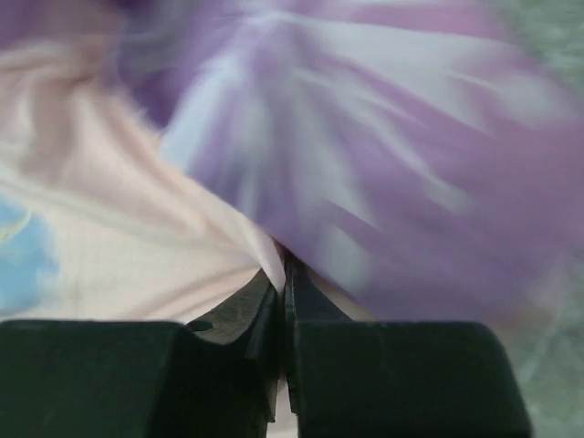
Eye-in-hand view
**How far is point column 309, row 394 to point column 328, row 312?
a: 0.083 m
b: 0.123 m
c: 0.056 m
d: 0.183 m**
c: 0.056 m

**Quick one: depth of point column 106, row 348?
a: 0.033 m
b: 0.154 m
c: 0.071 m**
a: 0.033 m

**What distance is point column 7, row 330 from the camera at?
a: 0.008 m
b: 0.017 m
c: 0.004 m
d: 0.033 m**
d: 0.033 m

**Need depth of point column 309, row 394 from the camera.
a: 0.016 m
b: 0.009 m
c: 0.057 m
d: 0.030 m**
d: 0.030 m

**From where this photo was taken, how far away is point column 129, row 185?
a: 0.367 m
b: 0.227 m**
b: 0.227 m

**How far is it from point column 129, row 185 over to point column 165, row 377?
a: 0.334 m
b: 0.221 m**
b: 0.221 m

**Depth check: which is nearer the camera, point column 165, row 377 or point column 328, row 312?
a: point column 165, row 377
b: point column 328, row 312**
a: point column 165, row 377

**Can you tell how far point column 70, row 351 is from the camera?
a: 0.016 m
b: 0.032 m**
b: 0.032 m

